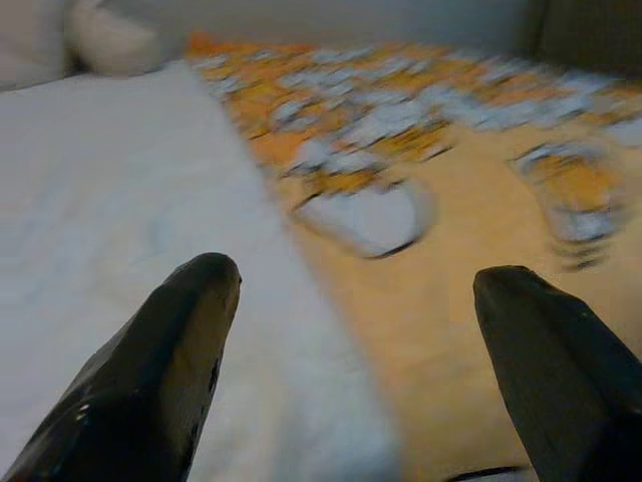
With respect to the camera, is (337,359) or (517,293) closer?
(517,293)

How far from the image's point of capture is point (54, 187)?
0.542 meters

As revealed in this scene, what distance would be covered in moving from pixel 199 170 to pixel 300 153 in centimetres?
15.1

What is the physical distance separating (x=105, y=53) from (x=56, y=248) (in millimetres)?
769

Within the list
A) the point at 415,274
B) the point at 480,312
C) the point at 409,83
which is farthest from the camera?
the point at 409,83

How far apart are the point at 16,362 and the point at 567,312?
1.205 feet

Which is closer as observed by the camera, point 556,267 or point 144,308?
point 144,308

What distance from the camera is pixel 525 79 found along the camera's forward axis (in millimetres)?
954

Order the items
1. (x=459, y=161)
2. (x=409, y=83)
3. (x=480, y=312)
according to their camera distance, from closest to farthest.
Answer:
(x=480, y=312) < (x=459, y=161) < (x=409, y=83)

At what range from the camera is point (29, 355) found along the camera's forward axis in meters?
0.308

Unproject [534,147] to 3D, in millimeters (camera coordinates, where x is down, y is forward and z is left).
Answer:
(-138, 581, -299)

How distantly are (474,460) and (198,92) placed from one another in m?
0.866

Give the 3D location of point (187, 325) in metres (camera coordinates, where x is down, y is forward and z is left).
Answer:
(0.014, 0.070, 0.024)

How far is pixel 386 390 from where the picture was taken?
30.5cm

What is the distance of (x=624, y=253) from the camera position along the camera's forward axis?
0.373 meters

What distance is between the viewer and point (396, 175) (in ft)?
1.767

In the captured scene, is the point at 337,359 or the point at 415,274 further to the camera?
the point at 415,274

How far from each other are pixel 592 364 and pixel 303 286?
1.041 feet

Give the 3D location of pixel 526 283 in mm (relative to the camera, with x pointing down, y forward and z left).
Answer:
(9, 86, -42)

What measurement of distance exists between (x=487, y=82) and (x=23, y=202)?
0.921 metres

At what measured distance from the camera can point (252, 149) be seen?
64.1 cm

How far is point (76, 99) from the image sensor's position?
0.867 meters

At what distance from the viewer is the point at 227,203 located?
0.503m
